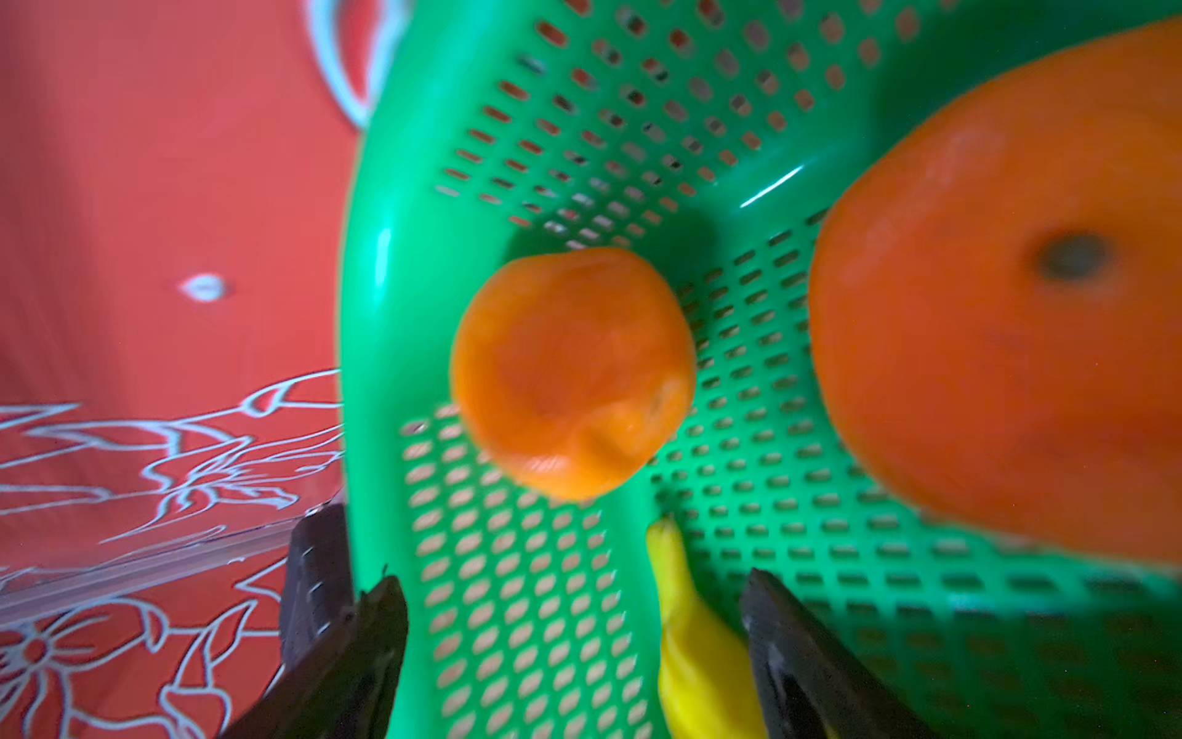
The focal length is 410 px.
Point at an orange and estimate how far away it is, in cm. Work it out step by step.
Position in the image: (572, 352)
Endpoints: (487, 451), (661, 277)
Span in the image = √((661 - 487)² + (451 - 277)²) = 246 px
Physical span ≈ 6.8 cm
Depth = focal length × physical span / span in the image = 410 × 6.8 / 246 = 11.3 cm
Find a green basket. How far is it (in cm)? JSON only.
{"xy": [671, 129], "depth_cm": 11.0}
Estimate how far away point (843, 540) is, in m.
0.115
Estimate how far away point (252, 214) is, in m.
0.163
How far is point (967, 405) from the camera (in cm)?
6.0
